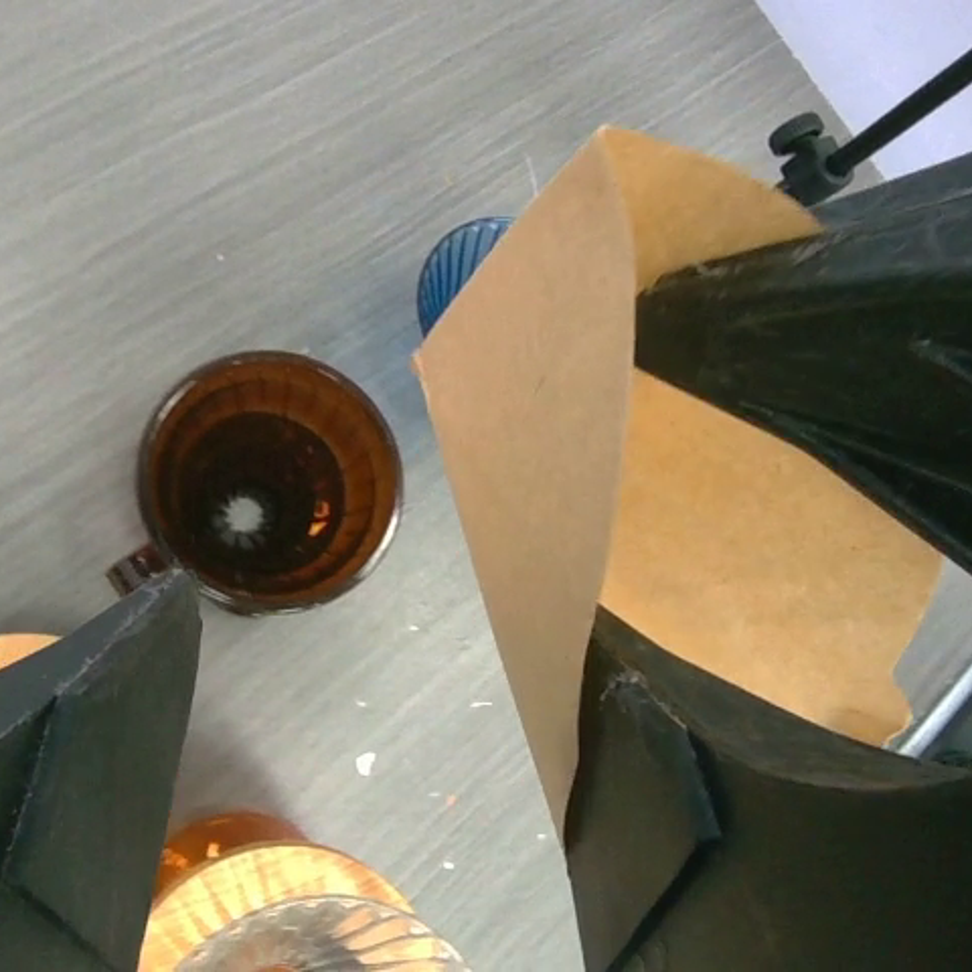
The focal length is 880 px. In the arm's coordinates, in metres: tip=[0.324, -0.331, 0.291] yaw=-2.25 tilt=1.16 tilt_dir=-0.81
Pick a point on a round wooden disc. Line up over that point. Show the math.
Round wooden disc: at (274, 871)
Going straight down, the gripper lands at: (205, 684)
Error right in the image ≈ 0.009 m
Error up in the image ≈ -0.062 m
Image right, in the arm's axes = (cos(yaw), sin(yaw)) = (cos(-2.25), sin(-2.25)) = (-0.628, -0.778)
Image up, in the arm's axes = (-sin(yaw), cos(yaw)) = (0.778, -0.628)
Move = error right × image right + error up × image up = 0.009 × (-0.628, -0.778) + (-0.062) × (0.778, -0.628) = (-0.054, 0.032) m
New position = tip + move = (0.324, -0.331) + (-0.054, 0.032) = (0.270, -0.299) m
Length of the move = √((-0.054)² + 0.032²) = 0.063 m
Already lined up (within 0.02 m)? 0.063 ≥ 0.02, so no
